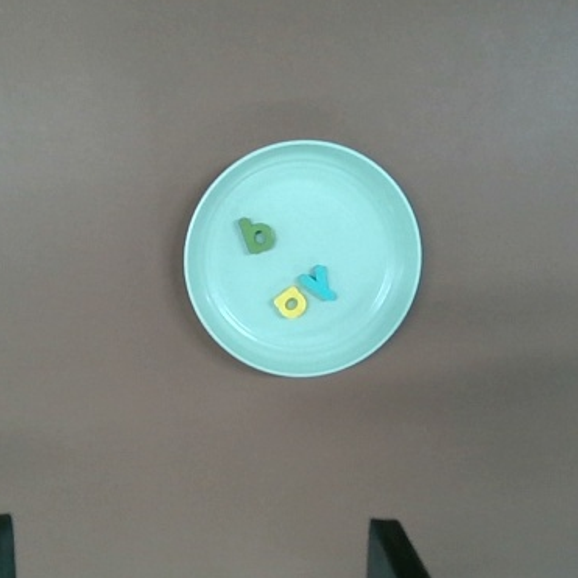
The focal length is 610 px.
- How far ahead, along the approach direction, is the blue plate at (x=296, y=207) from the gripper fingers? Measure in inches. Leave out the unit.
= 14.4
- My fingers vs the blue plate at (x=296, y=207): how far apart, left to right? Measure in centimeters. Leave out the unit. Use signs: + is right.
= 6.6
